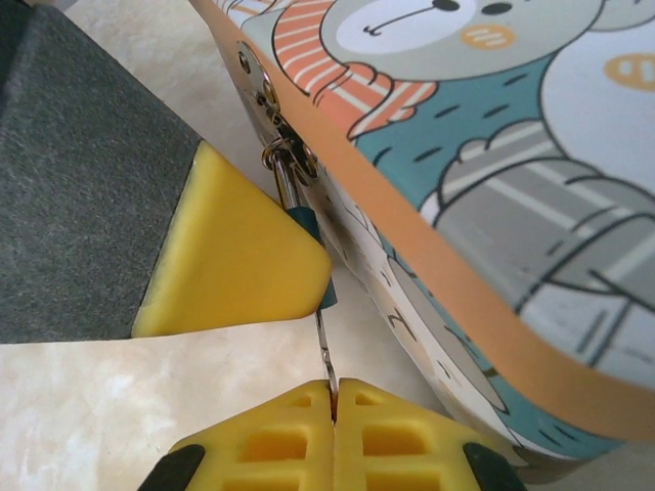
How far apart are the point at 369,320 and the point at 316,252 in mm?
59

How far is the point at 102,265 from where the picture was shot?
0.215 feet

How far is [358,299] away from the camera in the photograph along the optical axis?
0.470 ft

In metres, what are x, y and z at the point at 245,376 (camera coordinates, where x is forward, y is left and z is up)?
(0.144, 0.030, -0.046)

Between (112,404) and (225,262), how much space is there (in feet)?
0.410

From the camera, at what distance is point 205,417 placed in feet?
0.464

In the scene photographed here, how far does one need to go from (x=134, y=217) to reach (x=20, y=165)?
1.8cm

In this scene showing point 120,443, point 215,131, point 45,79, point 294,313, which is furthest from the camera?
point 215,131

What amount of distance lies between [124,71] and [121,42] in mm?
371

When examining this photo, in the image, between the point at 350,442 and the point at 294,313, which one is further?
the point at 294,313

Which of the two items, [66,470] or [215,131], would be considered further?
[215,131]

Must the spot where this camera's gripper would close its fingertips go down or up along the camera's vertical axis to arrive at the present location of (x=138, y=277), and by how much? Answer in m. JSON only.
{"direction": "up", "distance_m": 0.031}

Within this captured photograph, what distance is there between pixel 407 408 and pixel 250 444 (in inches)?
1.16

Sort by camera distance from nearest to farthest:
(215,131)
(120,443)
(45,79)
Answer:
(45,79)
(120,443)
(215,131)

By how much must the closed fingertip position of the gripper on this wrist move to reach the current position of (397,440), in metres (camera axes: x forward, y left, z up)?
(-0.022, -0.012, 0.001)

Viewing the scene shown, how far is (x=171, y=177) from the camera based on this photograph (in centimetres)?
6.6

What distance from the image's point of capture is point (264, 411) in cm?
7.5

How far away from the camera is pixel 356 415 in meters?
0.073

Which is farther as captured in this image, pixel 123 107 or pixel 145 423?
pixel 145 423

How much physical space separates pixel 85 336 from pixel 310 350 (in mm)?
84

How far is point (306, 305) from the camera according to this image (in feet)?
0.289

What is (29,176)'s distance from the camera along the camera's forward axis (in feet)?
0.204

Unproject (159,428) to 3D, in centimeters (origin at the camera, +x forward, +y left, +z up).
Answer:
(14.6, 6.2, -6.5)

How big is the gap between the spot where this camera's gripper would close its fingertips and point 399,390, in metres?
0.037

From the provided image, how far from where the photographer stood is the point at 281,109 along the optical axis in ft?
0.275

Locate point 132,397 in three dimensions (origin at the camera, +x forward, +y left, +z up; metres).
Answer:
(0.157, 0.077, -0.058)

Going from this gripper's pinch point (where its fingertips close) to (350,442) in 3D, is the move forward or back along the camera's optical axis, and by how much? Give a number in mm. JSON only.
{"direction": "back", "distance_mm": 29}
